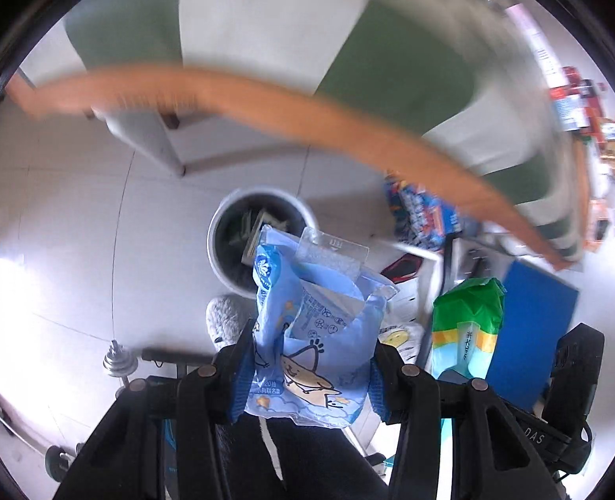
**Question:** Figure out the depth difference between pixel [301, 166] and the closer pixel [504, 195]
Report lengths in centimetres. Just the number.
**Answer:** 63.1

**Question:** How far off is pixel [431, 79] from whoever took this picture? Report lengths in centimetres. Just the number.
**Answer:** 9.2

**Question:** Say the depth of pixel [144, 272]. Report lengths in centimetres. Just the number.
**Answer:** 66.1

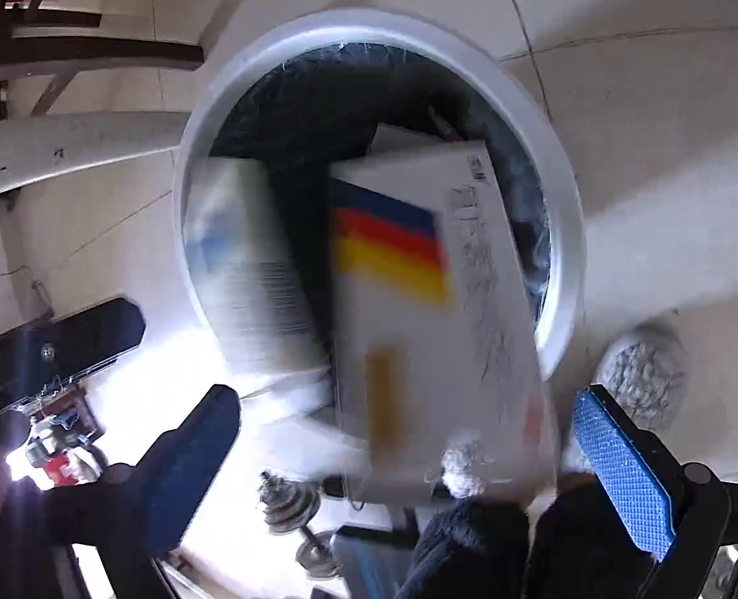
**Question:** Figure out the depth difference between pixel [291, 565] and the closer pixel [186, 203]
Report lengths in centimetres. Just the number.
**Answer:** 69.8

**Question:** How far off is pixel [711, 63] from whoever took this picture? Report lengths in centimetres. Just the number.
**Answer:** 23.0

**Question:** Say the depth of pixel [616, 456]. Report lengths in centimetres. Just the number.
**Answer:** 7.7

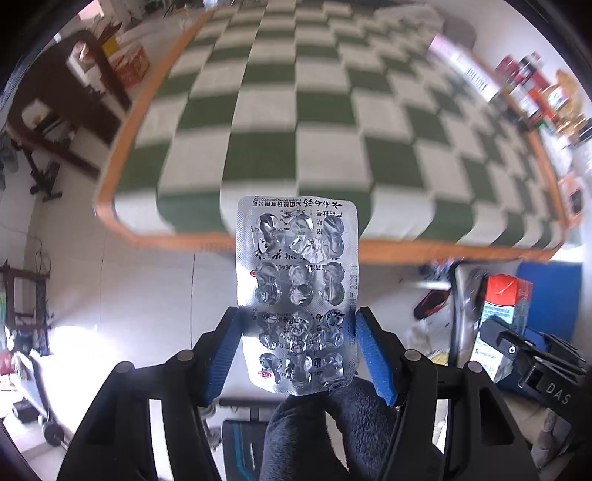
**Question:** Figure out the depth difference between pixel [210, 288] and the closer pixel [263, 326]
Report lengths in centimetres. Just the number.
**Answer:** 78.9

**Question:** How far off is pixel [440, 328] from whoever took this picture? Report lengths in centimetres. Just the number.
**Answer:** 89.2

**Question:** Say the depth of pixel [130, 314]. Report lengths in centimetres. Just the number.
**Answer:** 84.9

